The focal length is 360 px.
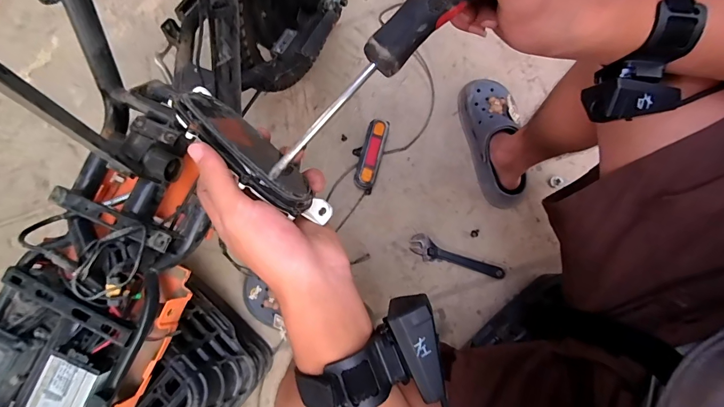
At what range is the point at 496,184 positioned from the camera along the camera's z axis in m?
0.719

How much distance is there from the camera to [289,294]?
238mm

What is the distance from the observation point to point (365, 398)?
0.227m

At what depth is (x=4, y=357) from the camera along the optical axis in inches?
18.02

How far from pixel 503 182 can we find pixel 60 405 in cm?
76.0

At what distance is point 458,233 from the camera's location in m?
0.749

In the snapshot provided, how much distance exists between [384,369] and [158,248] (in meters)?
0.359

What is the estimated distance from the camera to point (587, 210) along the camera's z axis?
426 mm

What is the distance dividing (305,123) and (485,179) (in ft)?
1.336

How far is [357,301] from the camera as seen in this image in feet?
0.850

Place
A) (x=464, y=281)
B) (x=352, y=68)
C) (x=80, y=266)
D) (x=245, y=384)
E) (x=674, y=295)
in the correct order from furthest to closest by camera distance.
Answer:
(x=352, y=68) → (x=464, y=281) → (x=245, y=384) → (x=80, y=266) → (x=674, y=295)

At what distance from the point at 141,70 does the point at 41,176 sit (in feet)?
1.075

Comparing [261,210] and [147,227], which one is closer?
[261,210]

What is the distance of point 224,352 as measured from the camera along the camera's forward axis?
0.592 meters

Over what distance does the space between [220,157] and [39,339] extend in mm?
465

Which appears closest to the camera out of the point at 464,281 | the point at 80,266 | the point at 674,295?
the point at 674,295

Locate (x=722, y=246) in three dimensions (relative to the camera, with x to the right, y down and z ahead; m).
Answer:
(0.327, 0.039, 0.328)

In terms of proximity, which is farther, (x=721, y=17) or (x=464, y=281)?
(x=464, y=281)

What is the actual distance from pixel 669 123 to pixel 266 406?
0.759 m

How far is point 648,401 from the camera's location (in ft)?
1.091

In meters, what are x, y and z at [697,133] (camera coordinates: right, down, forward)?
(0.302, -0.063, 0.325)

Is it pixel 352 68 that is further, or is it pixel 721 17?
pixel 352 68

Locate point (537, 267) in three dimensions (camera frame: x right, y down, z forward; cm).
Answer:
(35.2, 12.9, 72.4)
